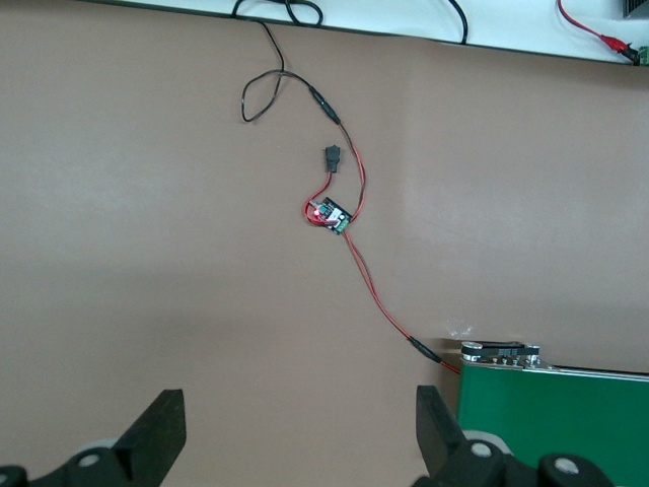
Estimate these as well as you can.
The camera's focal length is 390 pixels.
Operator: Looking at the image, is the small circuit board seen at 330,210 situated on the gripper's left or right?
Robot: right
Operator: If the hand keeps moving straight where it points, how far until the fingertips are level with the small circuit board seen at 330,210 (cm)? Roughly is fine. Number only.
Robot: 42
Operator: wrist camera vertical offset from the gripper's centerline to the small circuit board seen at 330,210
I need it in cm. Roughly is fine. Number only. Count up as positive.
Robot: +8
